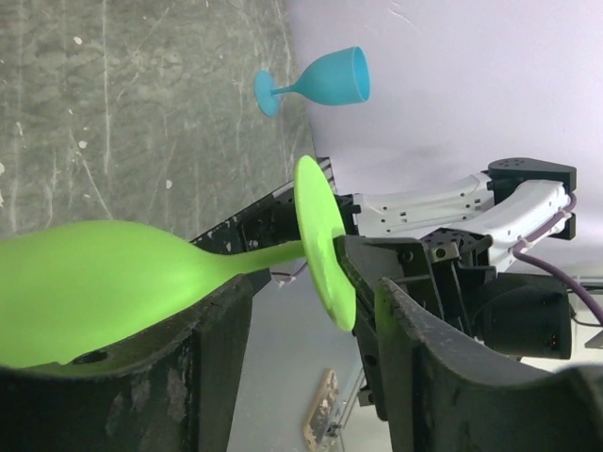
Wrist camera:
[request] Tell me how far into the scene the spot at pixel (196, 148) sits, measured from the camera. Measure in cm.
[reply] 52 cm
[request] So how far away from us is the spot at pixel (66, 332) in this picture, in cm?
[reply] 16 cm
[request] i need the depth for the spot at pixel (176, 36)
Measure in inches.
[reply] 19 in
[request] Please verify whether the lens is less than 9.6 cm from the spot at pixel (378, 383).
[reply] nope
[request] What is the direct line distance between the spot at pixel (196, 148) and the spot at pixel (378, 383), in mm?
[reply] 382 mm
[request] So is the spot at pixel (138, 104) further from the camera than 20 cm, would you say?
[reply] yep
